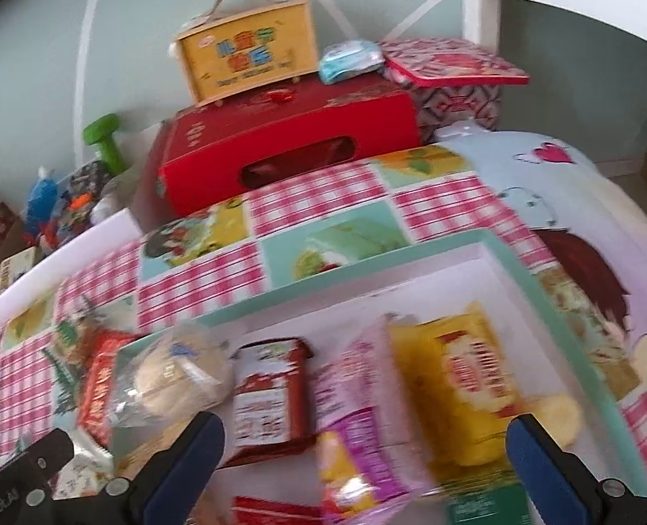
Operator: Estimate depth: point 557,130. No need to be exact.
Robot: 0.78 meters.
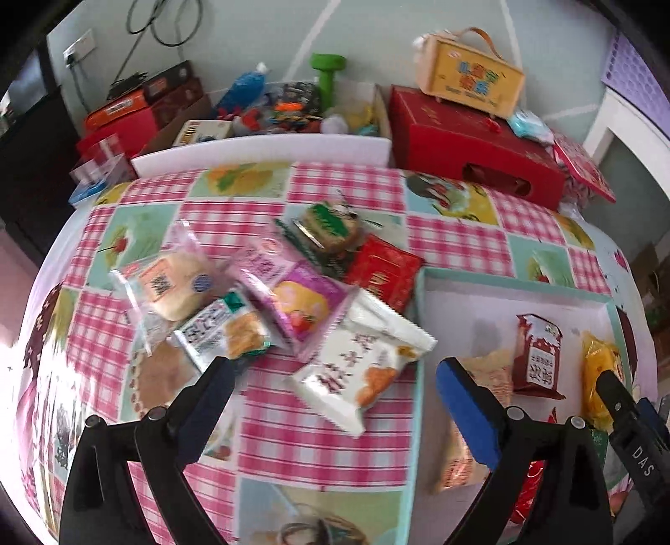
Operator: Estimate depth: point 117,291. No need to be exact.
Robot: 0.21 meters.
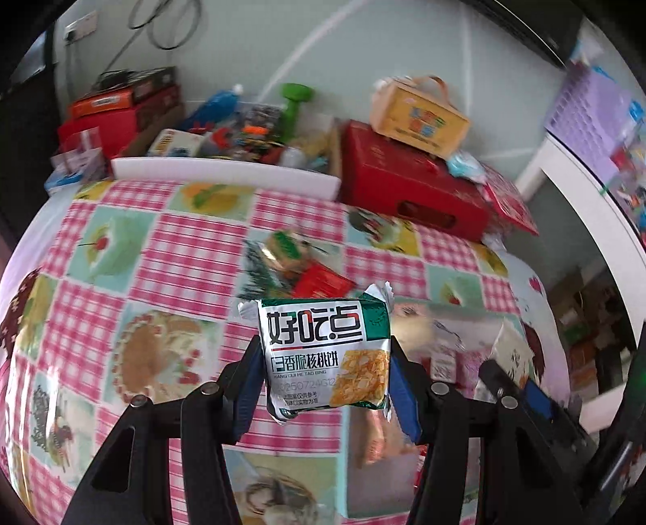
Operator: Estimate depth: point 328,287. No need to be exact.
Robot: 0.28 meters.
